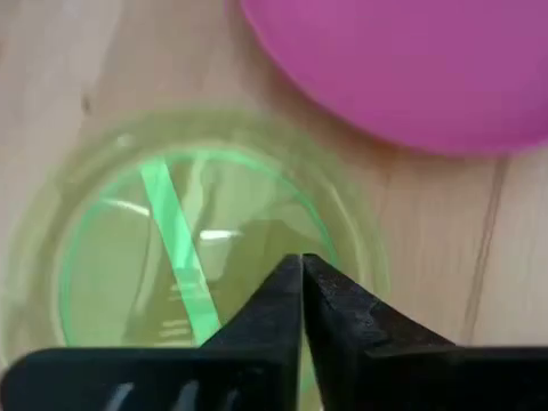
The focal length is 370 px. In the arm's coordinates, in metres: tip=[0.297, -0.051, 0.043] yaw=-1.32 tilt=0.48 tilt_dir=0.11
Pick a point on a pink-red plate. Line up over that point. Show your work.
Pink-red plate: pixel (460, 75)
Going straight down, the gripper lands at: (282, 269)
Error right in the picture ≈ 0.076 m
Error up in the picture ≈ 0.082 m
Picture right, in the arm's axes = (cos(yaw), sin(yaw)) = (cos(-1.32), sin(-1.32)) = (0.248, -0.969)
Picture up, in the arm's axes = (-sin(yaw), cos(yaw)) = (0.969, 0.248)
Move = error right × picture right + error up × picture up = 0.076 × (0.248, -0.969) + 0.082 × (0.969, 0.248) = (0.098, -0.053) m
Target = tip + move = (0.297, -0.051) + (0.098, -0.053) = (0.395, -0.104) m
Length of the move = √(0.098² + (-0.053)²) = 0.111 m
Lined up before the move (within 0.02 m)? 0.111 ≥ 0.02, so no
